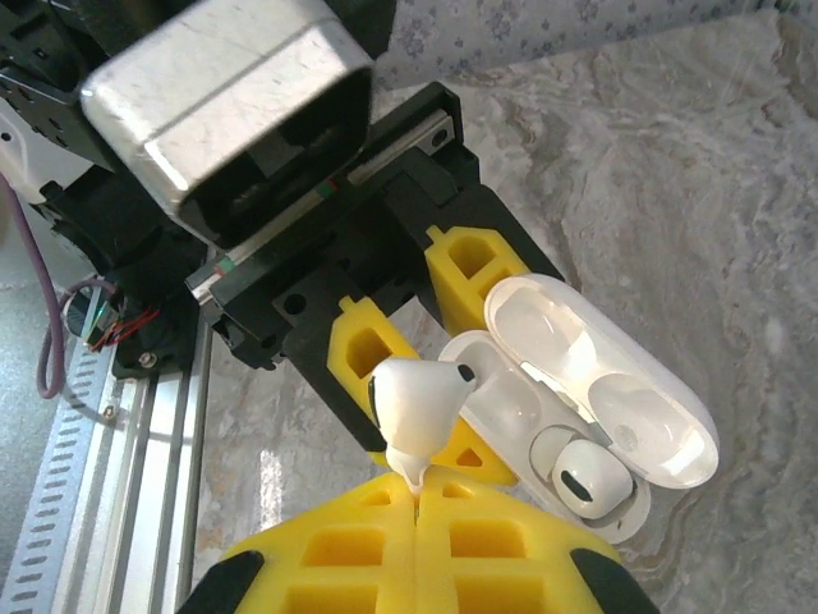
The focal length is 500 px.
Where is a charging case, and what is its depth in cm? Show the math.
Location: (564, 377)
Edge pixels: (519, 479), (635, 343)
Apparent size = sqrt((635 - 519)^2 + (479 - 343)^2) = 179 px
Physical size: about 3.9 cm
Depth = focal length * physical size / apparent size = 500 * 3.9 / 179 = 10.9 cm
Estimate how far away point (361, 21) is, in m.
0.096
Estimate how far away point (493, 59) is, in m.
0.669
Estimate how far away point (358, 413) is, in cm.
12.1
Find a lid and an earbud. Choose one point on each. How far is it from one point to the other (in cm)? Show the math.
Lid: pixel (660, 429), depth: about 10.5 cm
Earbud: pixel (592, 480), depth: about 10.5 cm
Offset across the image: about 1.8 cm
Depth offset = 10.5 - 10.5 = 0.0 cm
Distance = sqrt(offset across the image^2 + depth offset^2) = sqrt(1.8^2 + 0.0^2) = 1.8 cm
